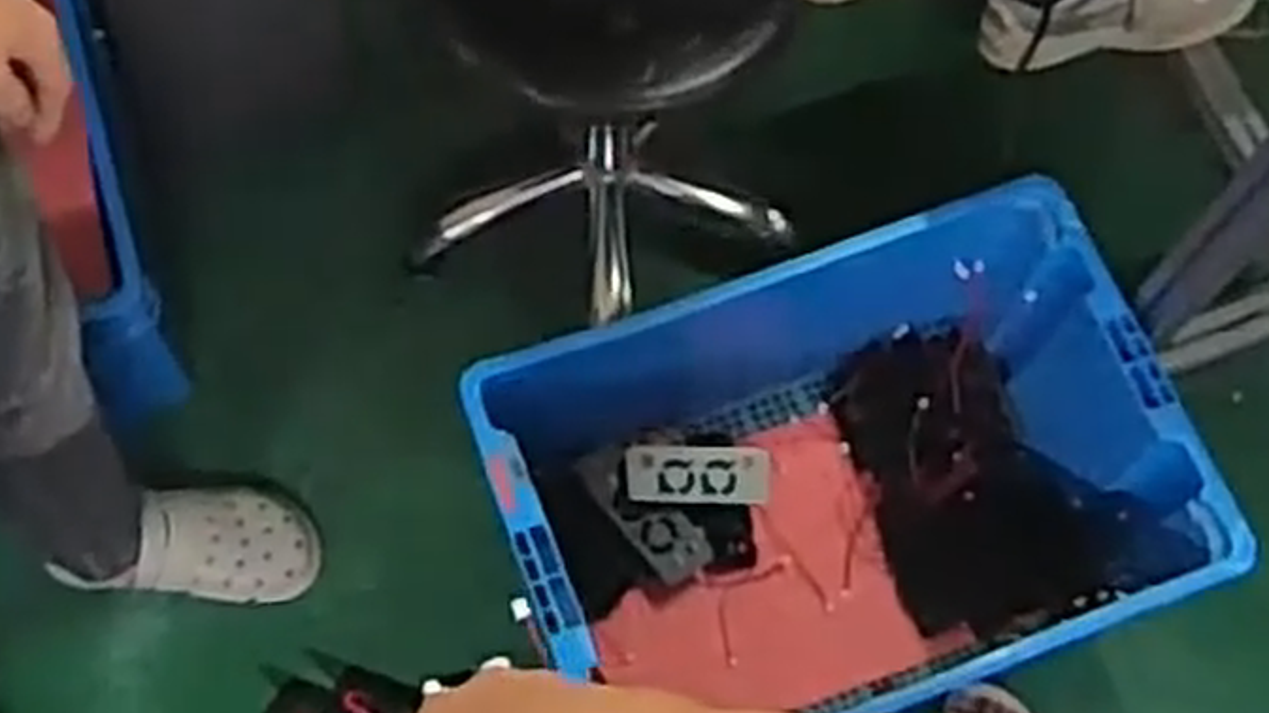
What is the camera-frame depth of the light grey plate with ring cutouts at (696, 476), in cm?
151.8
